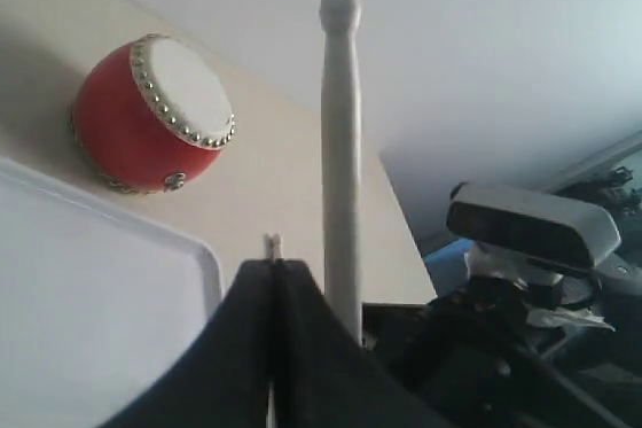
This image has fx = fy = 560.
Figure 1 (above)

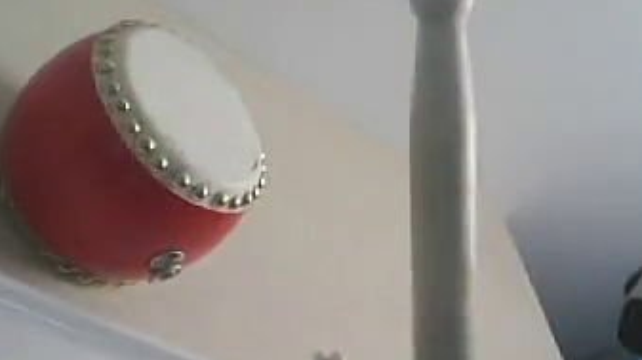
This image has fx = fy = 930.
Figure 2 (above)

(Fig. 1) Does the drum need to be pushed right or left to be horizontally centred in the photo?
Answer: right
